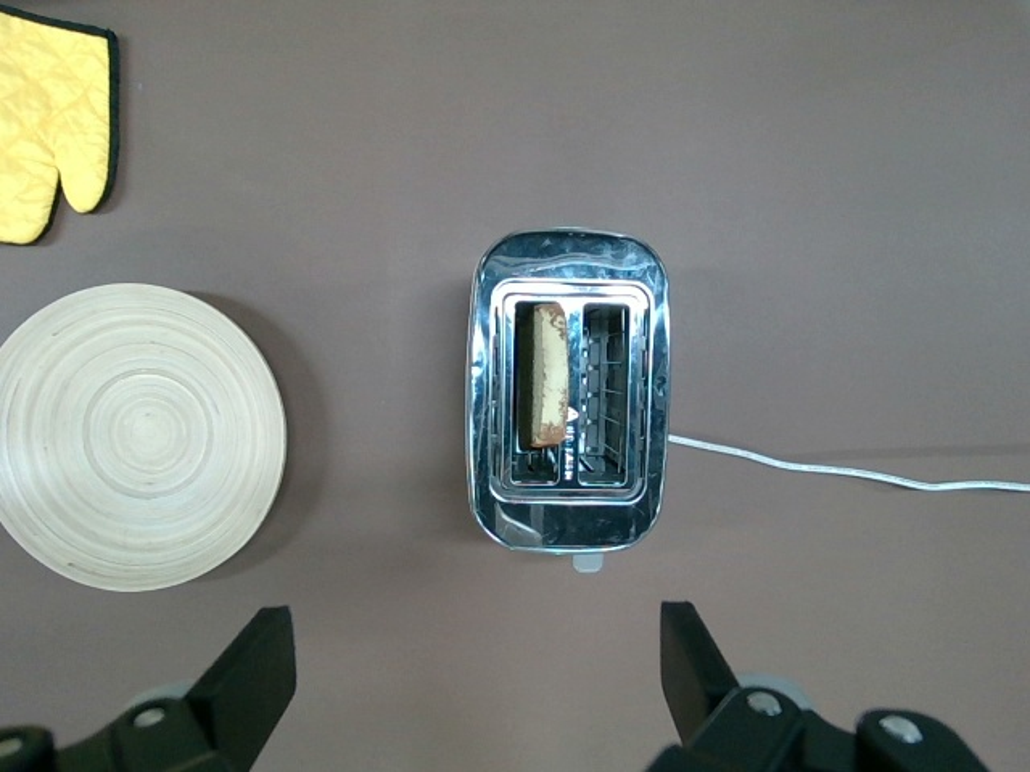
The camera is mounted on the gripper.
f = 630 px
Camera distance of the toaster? 44.1cm
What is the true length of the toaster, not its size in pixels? 24.8cm
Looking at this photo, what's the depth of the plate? 63.0cm
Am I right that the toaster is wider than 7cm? Yep
